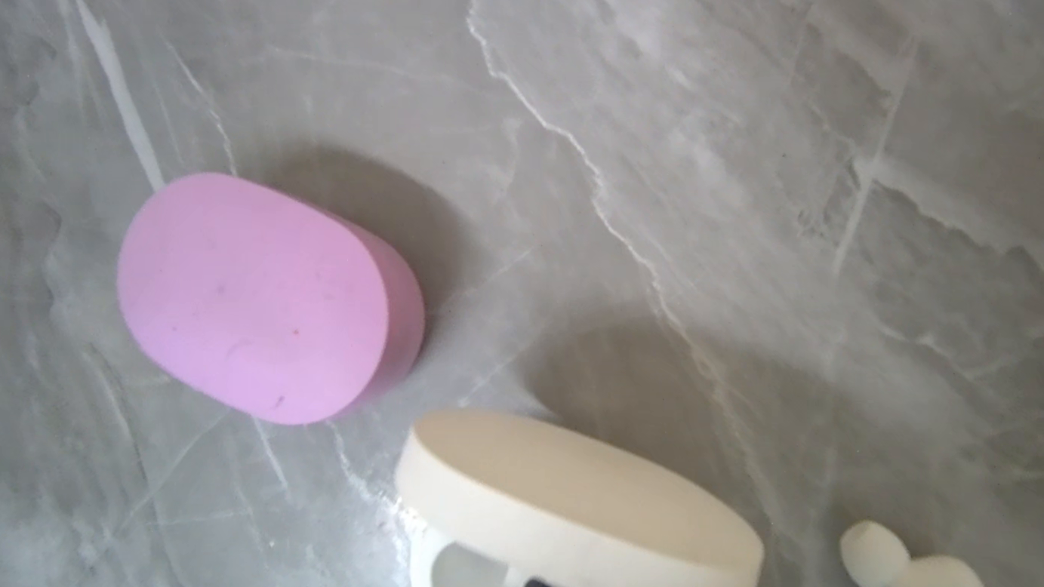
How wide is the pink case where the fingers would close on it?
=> 4.0 cm.
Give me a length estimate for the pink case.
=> 6.1 cm.
